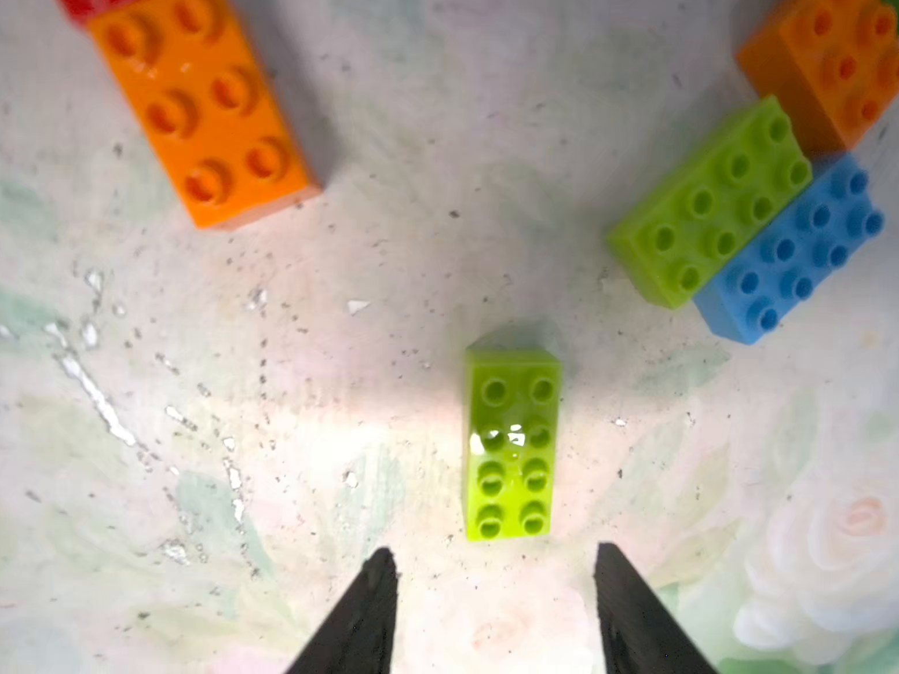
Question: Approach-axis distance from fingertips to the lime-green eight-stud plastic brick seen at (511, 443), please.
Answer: 0.042 m

